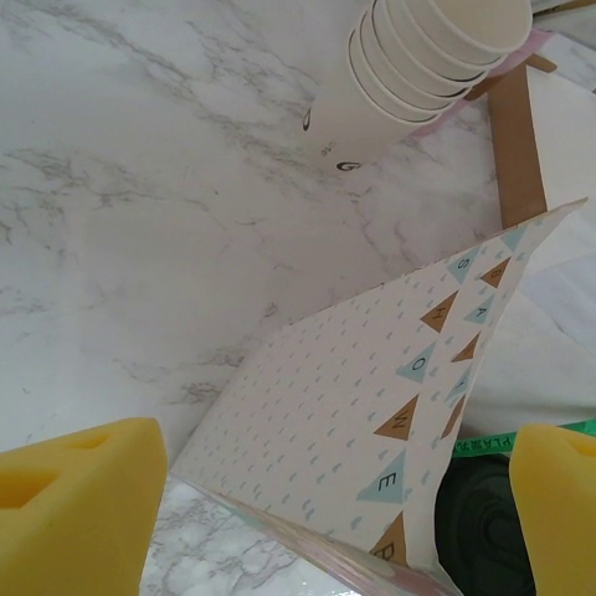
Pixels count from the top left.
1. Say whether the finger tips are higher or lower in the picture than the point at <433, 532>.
higher
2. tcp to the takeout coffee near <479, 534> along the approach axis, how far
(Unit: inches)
3.6
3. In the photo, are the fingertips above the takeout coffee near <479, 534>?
yes
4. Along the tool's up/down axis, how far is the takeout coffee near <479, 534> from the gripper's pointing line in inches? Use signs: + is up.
-6.2
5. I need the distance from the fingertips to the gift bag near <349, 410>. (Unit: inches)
2.8
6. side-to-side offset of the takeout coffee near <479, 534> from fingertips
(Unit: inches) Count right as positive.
2.9
